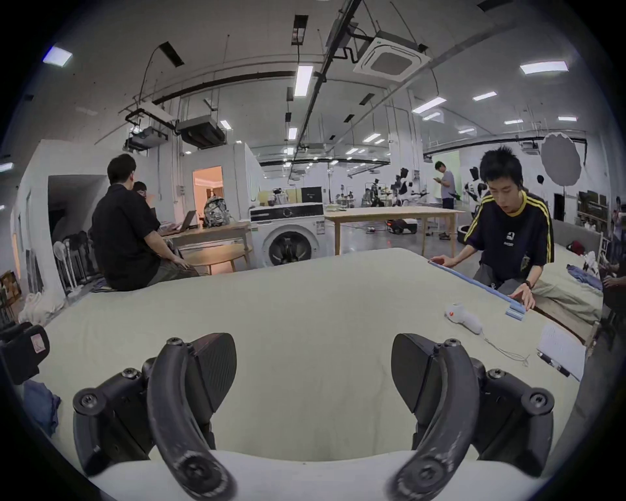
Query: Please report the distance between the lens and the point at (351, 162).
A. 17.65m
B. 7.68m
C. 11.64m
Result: B.
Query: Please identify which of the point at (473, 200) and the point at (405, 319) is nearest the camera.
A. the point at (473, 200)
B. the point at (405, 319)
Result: B.
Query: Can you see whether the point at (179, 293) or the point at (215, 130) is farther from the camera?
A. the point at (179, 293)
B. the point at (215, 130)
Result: B.
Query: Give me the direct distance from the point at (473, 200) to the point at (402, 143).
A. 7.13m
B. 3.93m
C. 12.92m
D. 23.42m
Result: B.
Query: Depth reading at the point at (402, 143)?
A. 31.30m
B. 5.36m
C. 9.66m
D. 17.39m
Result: B.
